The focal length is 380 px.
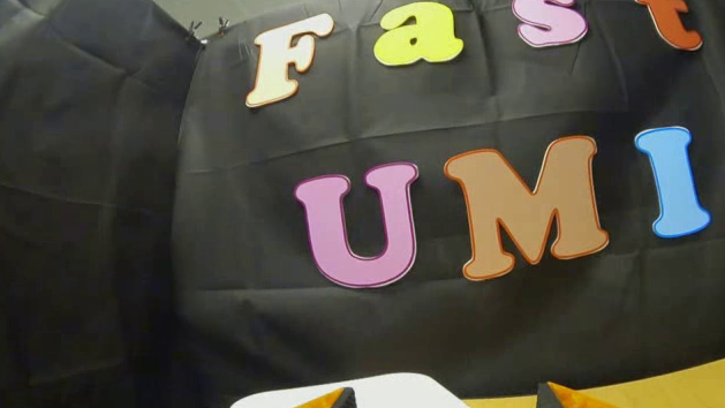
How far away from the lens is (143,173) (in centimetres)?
84.5

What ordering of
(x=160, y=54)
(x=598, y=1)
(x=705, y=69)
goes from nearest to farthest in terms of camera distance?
(x=705, y=69)
(x=598, y=1)
(x=160, y=54)

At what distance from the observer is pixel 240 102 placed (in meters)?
1.03

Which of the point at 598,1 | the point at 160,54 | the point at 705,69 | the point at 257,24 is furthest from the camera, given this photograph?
the point at 257,24

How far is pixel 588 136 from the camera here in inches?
26.60

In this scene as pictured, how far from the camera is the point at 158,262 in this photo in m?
0.86

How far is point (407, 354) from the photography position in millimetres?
757

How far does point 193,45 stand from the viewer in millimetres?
1083

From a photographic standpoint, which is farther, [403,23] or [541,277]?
[403,23]

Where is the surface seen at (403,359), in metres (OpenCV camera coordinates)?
(0.079, 0.399, 0.759)

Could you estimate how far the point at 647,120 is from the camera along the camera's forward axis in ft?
2.06

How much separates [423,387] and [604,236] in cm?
57.1

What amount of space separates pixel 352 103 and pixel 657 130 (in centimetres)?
75.1

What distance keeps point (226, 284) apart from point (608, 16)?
1307 millimetres

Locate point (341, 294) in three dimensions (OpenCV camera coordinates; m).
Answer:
(-0.054, 0.234, 0.818)

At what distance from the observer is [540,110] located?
0.73 m

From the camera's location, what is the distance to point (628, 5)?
2.220ft

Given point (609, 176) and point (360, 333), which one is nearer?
point (609, 176)

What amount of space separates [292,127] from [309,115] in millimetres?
57

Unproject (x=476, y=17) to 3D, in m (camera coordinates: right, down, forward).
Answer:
(0.280, -0.588, 0.850)

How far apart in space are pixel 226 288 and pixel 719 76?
4.648 ft

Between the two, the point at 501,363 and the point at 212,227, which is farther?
the point at 212,227

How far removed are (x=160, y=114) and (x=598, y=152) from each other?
3.776 feet
